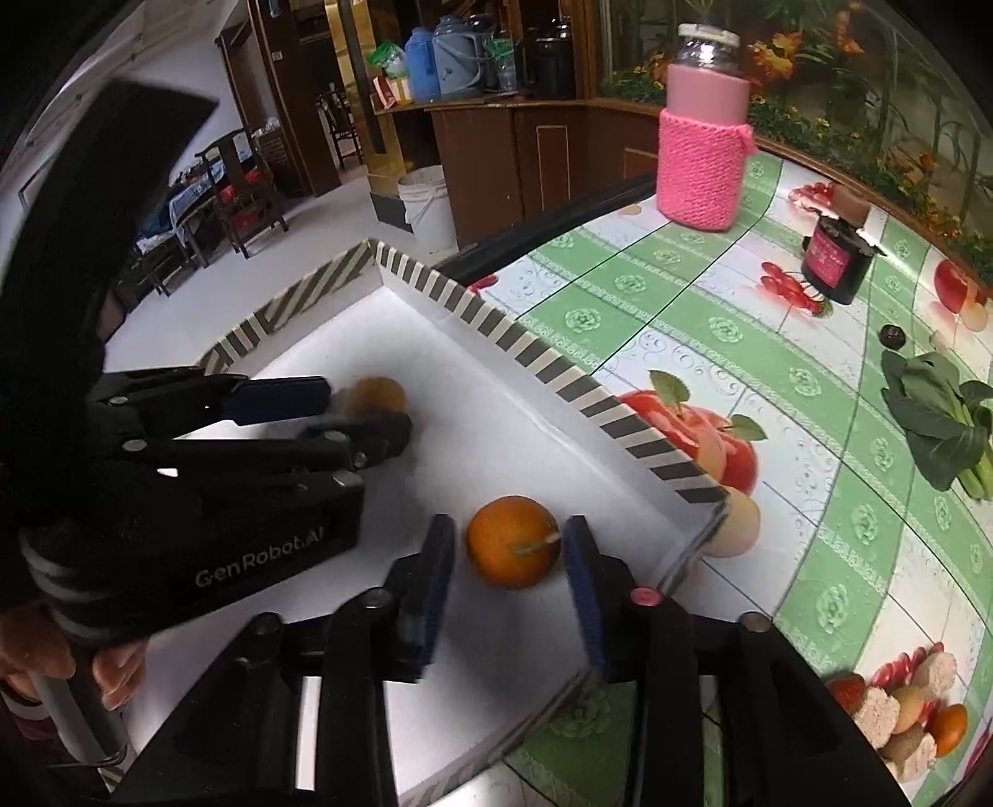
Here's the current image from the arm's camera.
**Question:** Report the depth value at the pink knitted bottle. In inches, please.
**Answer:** roughly 7.6 inches

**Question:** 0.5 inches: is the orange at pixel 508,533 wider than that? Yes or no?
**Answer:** yes

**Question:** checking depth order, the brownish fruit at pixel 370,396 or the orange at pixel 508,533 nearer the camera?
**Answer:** the orange

